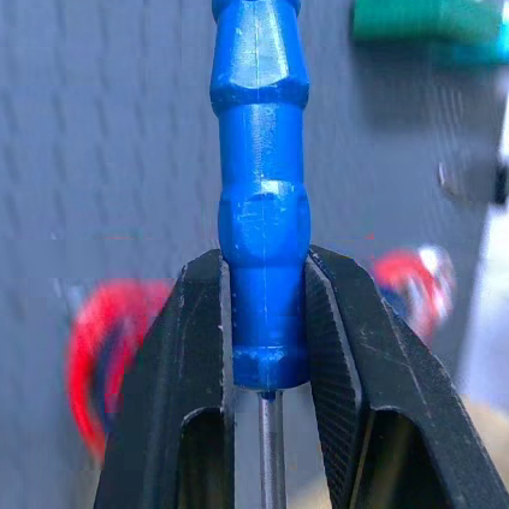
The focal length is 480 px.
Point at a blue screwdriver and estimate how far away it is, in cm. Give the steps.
Pixel: (259, 88)
Endpoints: (219, 230), (309, 229)
Size in pixels = sqrt((309 - 219)**2 + (230 - 229)**2) = 90 px
True size ~ 1.9 cm
Depth = focal length * true size / size in pixels = 480 * 1.9 / 90 = 10.1 cm
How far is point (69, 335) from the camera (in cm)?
25.4
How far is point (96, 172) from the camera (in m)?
0.25
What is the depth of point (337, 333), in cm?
7.1
